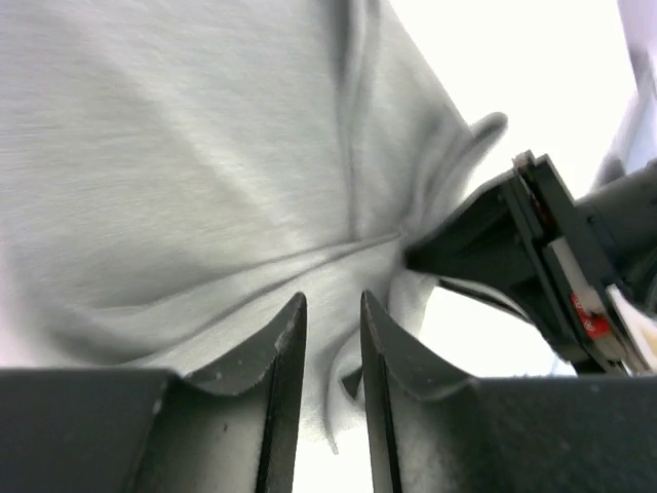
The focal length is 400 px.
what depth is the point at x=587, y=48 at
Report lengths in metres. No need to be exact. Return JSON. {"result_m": 0.45}
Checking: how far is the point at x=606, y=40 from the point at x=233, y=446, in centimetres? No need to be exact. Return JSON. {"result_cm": 61}
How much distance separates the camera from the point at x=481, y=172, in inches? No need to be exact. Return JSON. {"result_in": 13}
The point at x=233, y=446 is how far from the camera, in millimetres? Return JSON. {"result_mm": 56}
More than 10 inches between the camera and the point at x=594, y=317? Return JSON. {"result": false}
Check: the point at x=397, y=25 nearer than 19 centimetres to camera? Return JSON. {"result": false}
